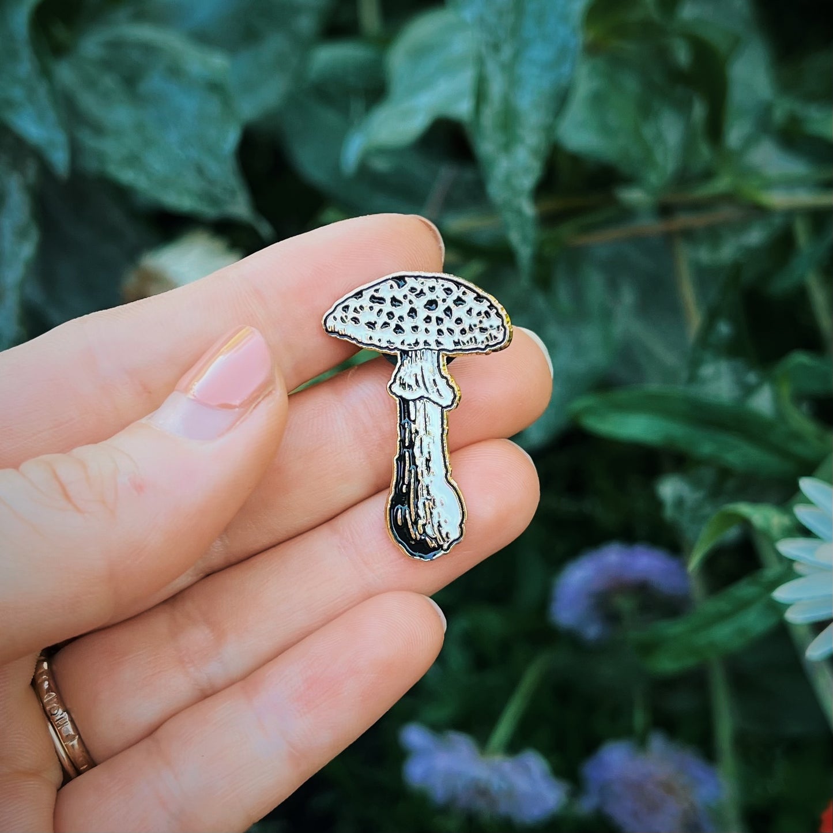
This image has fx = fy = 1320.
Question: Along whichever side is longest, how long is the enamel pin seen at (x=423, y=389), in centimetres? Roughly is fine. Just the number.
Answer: 4

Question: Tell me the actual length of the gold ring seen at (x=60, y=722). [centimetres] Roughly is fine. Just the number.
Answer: 2

